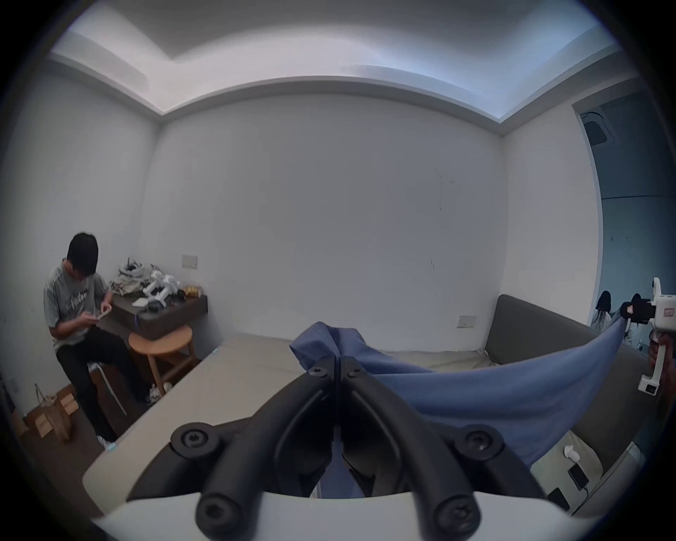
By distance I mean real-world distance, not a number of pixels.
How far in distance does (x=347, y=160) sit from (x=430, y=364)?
4.807 feet

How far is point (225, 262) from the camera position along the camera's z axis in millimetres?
1301

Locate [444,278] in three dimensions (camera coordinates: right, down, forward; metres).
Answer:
(0.732, 0.046, 1.263)

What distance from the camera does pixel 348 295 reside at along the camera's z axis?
1.30m

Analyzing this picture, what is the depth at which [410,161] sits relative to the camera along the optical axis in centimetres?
116.9

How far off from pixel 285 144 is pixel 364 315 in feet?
4.28

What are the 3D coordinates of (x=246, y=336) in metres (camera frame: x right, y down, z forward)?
(-0.671, 0.472, 1.314)

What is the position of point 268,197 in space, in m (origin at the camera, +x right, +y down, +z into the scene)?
(-0.469, -0.499, 1.233)

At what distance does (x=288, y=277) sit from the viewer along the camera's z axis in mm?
1297

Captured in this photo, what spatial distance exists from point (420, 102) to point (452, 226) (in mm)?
977

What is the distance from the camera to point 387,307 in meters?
1.30

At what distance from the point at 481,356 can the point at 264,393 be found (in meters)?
1.54

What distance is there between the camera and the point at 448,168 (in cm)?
116.1

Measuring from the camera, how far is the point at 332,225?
124.5 cm

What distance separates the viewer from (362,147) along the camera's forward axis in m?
1.17

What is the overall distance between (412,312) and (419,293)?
0.14 meters

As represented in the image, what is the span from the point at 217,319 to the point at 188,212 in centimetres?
88.0

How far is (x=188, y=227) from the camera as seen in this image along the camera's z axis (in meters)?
1.28
